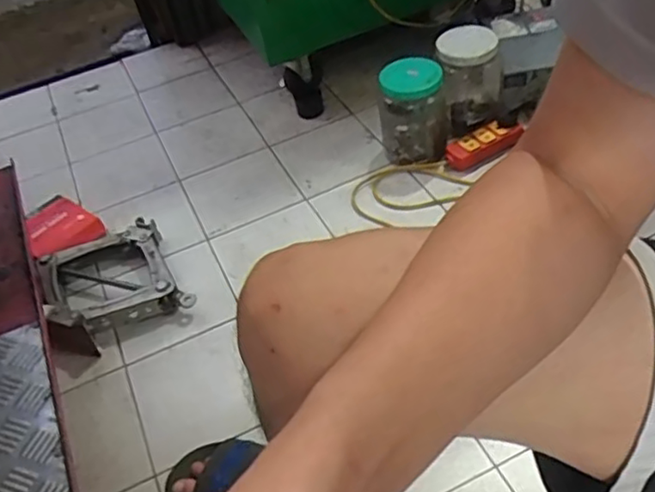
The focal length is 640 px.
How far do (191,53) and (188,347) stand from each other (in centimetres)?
92.0

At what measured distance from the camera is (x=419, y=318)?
27.4 centimetres

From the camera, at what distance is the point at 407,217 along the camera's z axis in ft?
3.610

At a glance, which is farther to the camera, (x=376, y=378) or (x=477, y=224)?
(x=477, y=224)

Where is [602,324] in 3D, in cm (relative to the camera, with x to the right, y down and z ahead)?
(15.7, 4.5, 36.4)

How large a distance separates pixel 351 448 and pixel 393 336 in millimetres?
56

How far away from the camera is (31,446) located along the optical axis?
2.267ft

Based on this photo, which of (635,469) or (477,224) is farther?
(635,469)

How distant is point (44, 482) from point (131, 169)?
0.810 metres

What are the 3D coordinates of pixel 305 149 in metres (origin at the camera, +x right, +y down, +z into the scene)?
(-0.045, -0.196, 1.292)

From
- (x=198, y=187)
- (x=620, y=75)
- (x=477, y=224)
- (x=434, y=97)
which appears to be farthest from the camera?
(x=198, y=187)

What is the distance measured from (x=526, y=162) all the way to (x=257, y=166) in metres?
0.968

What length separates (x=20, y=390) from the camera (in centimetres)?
73.9

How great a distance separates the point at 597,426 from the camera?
382 mm

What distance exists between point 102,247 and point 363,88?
0.659m

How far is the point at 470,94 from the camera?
4.151 ft

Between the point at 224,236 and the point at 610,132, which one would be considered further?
the point at 224,236

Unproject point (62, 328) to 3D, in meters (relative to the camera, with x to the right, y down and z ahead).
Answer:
(-0.400, 0.124, 0.959)

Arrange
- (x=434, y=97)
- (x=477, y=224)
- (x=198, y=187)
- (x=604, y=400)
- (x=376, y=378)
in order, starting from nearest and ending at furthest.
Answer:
(x=376, y=378) < (x=477, y=224) < (x=604, y=400) < (x=434, y=97) < (x=198, y=187)

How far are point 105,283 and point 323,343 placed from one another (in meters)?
0.812

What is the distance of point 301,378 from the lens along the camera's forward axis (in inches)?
14.10

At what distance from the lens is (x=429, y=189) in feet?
3.781

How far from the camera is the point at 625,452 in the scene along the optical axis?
0.396m
